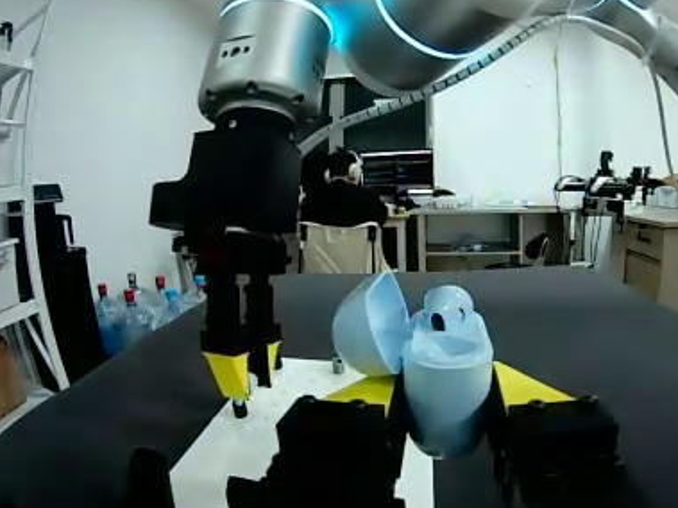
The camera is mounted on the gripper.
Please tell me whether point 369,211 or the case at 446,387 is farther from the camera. point 369,211
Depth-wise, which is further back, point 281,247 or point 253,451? point 281,247
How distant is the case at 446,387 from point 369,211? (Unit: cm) about 172.4 centimetres
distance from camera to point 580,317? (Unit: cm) about 38.2 centimetres
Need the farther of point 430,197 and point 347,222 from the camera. point 430,197
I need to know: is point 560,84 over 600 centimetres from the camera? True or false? false
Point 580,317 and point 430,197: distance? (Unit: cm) about 203.1 centimetres
